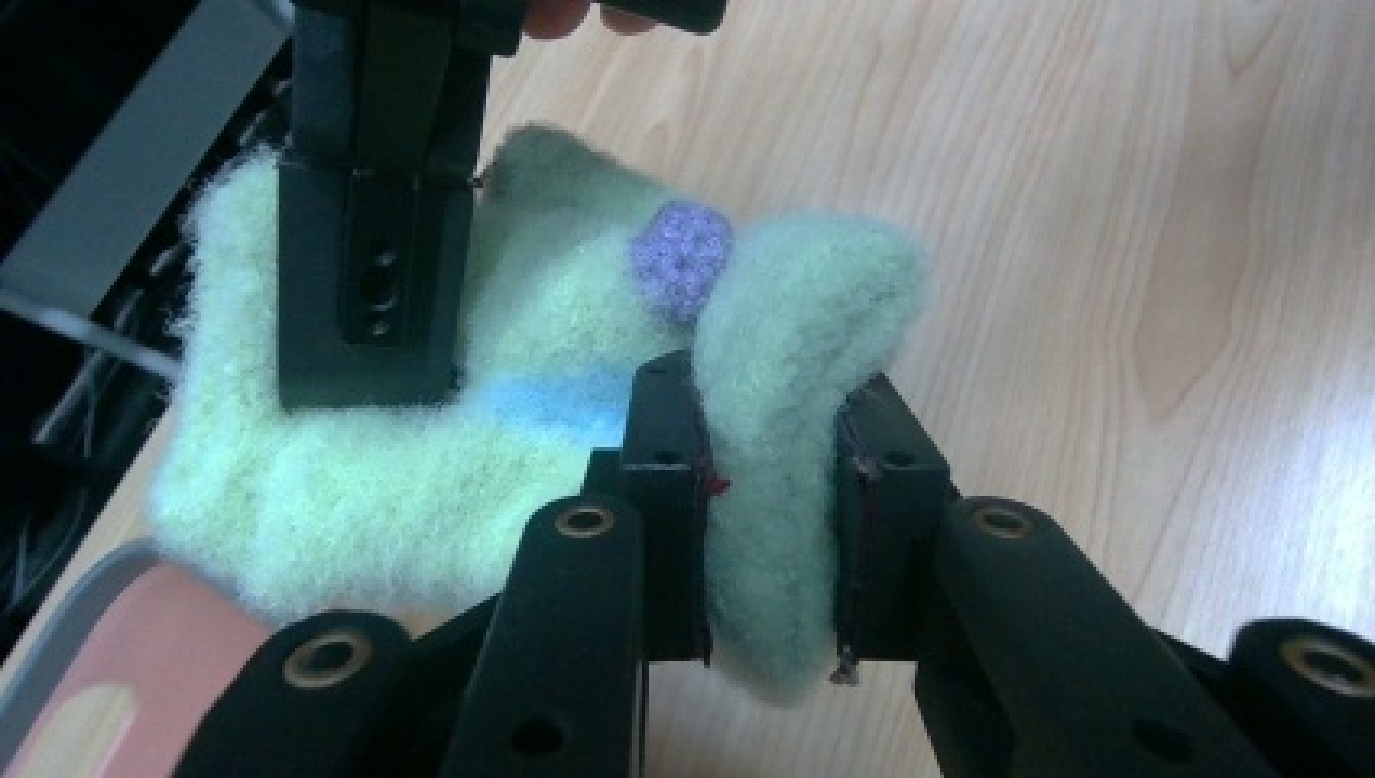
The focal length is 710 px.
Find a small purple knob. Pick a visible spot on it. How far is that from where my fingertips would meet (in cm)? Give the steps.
Where the fingertips would meet: at (747, 436), depth ≈ 11.4 cm
Small purple knob: at (682, 257), depth ≈ 10.0 cm
Forward = object depth − fingertip depth = 10.0 − 11.4 = -1.4 cm
Right of the fingertips ≈ -1.0 cm
Down from the fingertips ≈ -2.6 cm
Total distance = √(forward² + right² + down²) = √((-1.4)² + (-1.0)² + (-2.6)²) = 3.1 cm
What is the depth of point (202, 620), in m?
0.250
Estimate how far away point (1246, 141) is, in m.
0.222
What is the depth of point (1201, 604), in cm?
17.9
